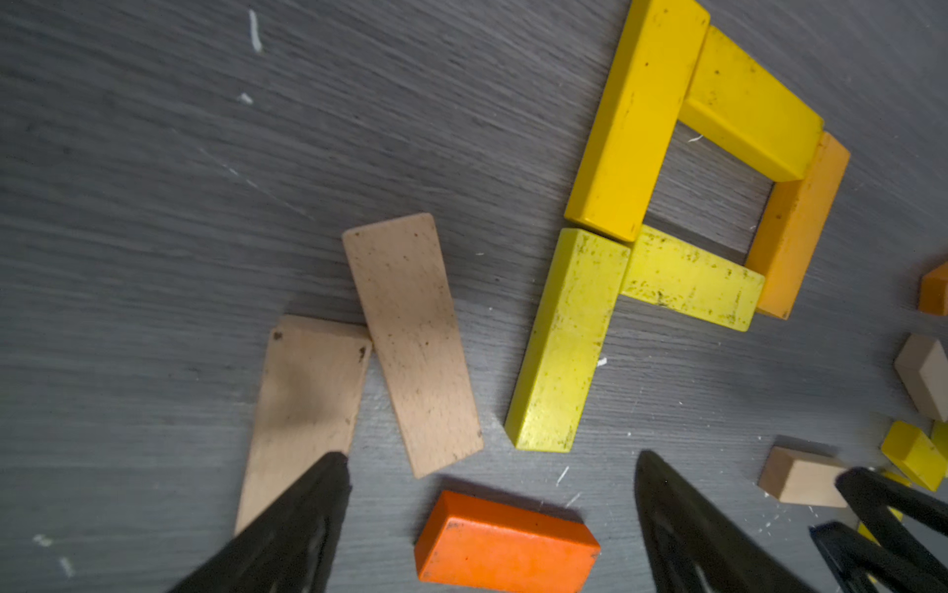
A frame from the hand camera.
Say how the jaws should travel, in their own frame, to arrive at the tan plank seen at x=393, y=250.
2.8 centimetres left, 5.0 centimetres up and 3.7 centimetres forward
Straight-line distance, gripper fingertips to the long yellow-green wooden plank seen at x=587, y=268?
Around 8.0 centimetres
What is the forward (approach-axis) distance from the jaw tips to the orange plank seen at x=485, y=544?
Around 1.6 centimetres
To aim at the orange plank seen at x=485, y=544, where should the TCP go, across and up or down?
0.1 centimetres right and 6.6 centimetres down
